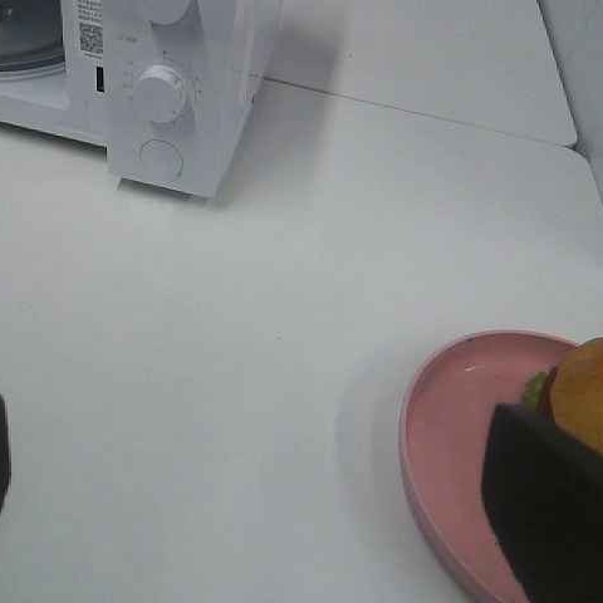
Please compute the straight-line distance between the pink plate @ 481,371 and the round button @ 160,157.
26.5 cm
Would a 6.6 cm slot accommodate the round button @ 160,157 widthwise?
yes
At what distance from the camera does the round button @ 160,157 appear?
45.6 cm
